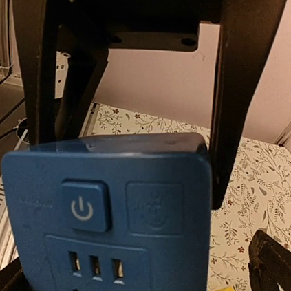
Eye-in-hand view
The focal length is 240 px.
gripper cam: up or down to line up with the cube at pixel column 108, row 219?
Up
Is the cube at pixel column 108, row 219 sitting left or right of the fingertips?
Left
